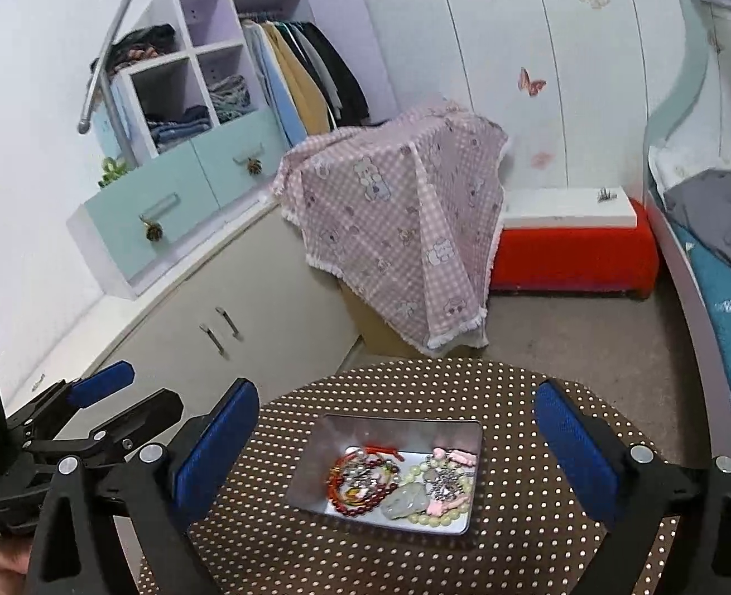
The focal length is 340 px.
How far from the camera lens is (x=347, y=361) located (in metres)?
1.394

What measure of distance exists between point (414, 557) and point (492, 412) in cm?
16.0

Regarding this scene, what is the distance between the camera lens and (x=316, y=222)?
1.095 meters

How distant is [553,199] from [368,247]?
2.730ft

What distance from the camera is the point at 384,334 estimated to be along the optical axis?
1.324 meters

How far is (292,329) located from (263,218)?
1.210 ft

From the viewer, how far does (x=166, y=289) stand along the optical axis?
0.747m

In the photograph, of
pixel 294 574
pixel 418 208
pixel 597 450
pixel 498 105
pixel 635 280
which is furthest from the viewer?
pixel 498 105

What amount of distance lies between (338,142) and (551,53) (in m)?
0.934

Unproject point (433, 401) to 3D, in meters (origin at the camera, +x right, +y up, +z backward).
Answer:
(0.071, -0.111, -0.349)

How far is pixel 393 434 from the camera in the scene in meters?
0.287

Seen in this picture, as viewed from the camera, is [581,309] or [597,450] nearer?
[597,450]

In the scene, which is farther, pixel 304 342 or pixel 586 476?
pixel 304 342

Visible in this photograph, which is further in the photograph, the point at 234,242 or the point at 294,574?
the point at 234,242

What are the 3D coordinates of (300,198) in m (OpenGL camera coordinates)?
(-0.207, 0.308, -1.039)

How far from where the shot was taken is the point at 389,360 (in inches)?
54.67

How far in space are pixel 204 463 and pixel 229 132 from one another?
1.103 meters

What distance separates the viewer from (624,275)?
42.39 inches

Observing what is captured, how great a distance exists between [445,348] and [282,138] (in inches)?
37.24

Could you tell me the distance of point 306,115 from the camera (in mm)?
1104

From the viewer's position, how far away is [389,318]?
3.853ft

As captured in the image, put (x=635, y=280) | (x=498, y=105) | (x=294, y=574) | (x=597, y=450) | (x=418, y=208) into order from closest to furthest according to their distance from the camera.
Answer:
(x=597, y=450) → (x=294, y=574) → (x=418, y=208) → (x=635, y=280) → (x=498, y=105)

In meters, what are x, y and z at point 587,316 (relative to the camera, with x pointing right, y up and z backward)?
(0.887, -0.083, -1.183)
